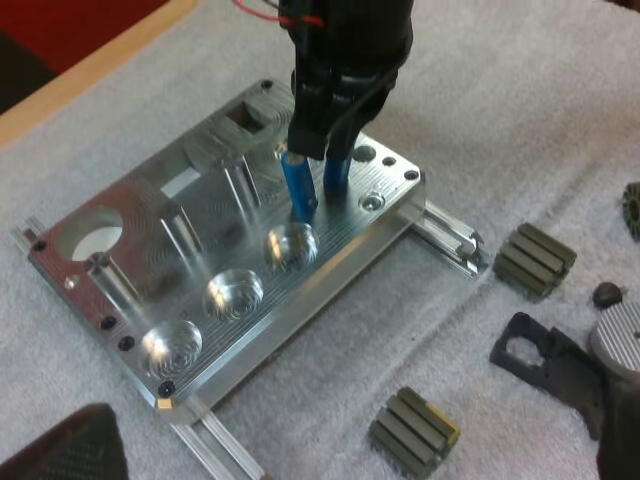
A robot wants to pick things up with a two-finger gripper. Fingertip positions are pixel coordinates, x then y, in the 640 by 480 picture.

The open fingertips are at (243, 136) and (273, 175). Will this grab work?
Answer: No

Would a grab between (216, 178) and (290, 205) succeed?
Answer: No

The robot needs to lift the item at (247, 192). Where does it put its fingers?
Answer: [[226, 204], [263, 178]]

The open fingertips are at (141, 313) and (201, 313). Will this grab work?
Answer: No

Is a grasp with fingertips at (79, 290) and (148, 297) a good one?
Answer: Yes

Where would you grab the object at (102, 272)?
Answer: [[87, 290], [146, 285]]

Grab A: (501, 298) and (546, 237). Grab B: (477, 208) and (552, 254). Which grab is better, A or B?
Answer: A

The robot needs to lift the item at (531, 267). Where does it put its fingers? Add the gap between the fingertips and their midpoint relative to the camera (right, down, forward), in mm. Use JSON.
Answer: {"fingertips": [[491, 246], [572, 297]], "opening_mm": 65, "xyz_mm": [138, 14, 426]}

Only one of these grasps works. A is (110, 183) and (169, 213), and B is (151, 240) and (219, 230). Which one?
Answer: B

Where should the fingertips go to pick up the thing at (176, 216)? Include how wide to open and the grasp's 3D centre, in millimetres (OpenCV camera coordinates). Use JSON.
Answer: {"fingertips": [[158, 251], [209, 223]], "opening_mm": 38, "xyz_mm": [-99, -9, 408]}

